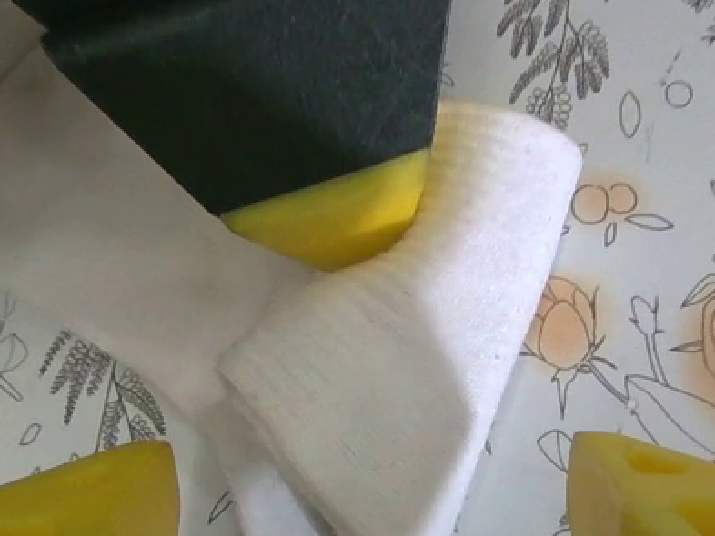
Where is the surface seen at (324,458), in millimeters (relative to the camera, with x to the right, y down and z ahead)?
(-5, 31, 118)

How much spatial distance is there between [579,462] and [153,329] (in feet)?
0.326

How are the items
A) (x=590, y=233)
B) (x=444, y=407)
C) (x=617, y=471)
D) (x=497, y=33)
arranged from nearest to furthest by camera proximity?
(x=617, y=471)
(x=444, y=407)
(x=590, y=233)
(x=497, y=33)

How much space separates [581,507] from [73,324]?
4.67 inches

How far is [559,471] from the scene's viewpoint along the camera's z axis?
133 millimetres

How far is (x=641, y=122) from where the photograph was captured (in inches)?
5.93

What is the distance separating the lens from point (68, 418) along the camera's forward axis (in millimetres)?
157

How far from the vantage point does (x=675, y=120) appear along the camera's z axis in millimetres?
149

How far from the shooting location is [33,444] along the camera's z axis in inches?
6.19

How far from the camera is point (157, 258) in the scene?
0.163 m

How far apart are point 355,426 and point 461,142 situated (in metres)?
0.052

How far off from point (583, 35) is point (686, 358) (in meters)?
0.076

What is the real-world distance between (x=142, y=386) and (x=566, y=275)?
0.092 metres

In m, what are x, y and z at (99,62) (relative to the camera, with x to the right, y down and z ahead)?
(-0.036, -0.028, 0.095)

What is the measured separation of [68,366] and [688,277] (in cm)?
13.4

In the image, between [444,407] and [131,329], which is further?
[131,329]

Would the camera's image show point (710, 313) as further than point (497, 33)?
No

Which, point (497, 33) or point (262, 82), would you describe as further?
point (497, 33)

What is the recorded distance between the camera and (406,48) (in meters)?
0.099

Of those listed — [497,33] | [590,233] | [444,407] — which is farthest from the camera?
[497,33]

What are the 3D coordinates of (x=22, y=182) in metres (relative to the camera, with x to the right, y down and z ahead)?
(-0.085, -0.022, 0.177)

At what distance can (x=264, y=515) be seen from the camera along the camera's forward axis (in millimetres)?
132

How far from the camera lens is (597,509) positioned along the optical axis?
3.28 inches
